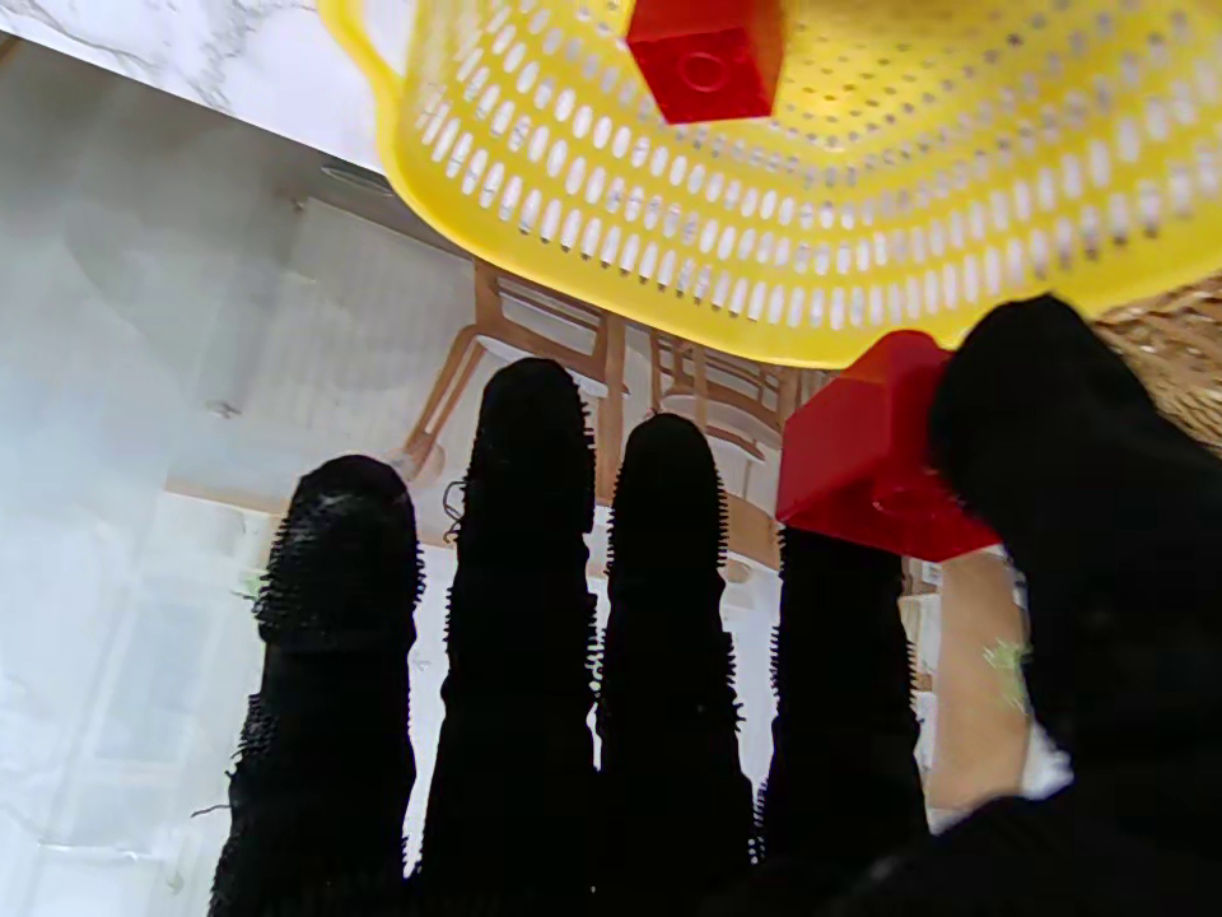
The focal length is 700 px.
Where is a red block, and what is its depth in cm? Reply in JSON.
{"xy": [867, 494], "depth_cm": 9.2}
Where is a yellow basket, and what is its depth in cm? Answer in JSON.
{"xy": [1008, 150], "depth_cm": 18.2}
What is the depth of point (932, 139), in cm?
19.7
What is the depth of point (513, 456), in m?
0.104
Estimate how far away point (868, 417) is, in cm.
8.9
